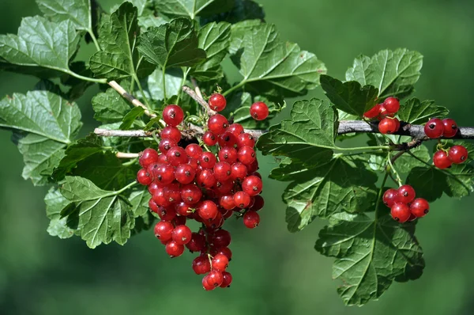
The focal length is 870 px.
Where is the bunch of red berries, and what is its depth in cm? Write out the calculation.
Location: (203, 188)
Opposite edges: (205, 288), (212, 95)
Apparent size = sqrt((212 - 205)^2 + (288 - 95)^2) = 193 px
Real size ≈ 8.6 cm
Depth = focal length * real size / apparent size = 870 * 8.6 / 193 = 38.8 cm
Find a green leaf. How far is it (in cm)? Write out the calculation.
Location: (370, 255)
Opposite edges: (316, 249), (422, 256)
Apparent size = sqrt((422 - 316)^2 + (256 - 249)^2) = 106 px
Real size ≈ 5.5 cm
Depth = focal length * real size / apparent size = 870 * 5.5 / 106 = 45.1 cm
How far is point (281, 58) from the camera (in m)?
0.455
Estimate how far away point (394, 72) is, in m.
0.437
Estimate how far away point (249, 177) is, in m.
0.389
